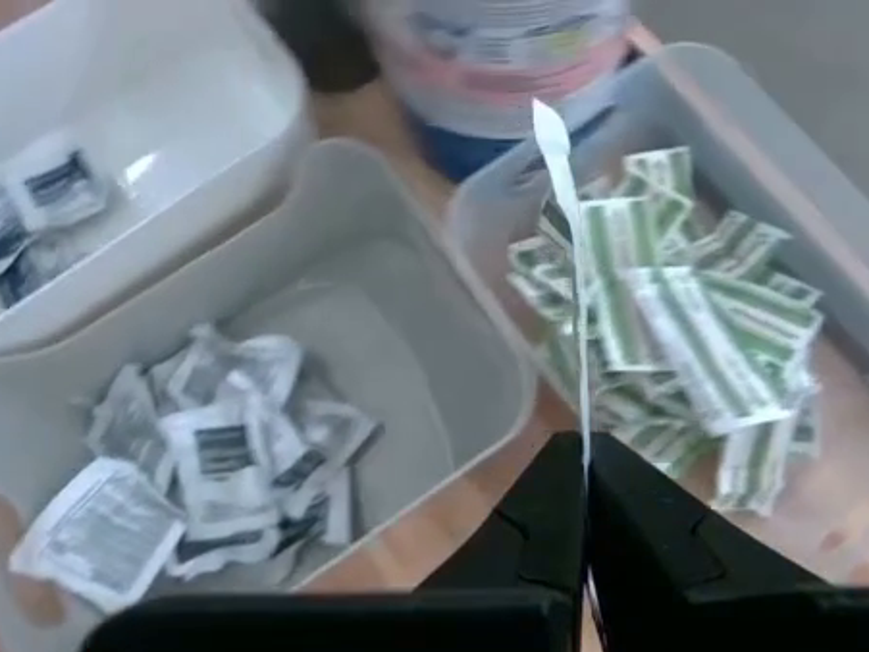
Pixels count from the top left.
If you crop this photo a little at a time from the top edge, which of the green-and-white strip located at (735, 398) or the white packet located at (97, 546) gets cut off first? the green-and-white strip
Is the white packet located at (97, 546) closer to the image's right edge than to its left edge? no
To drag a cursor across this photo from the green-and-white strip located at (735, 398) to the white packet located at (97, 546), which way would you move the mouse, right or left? left
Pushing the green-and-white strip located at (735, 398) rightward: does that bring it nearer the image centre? no
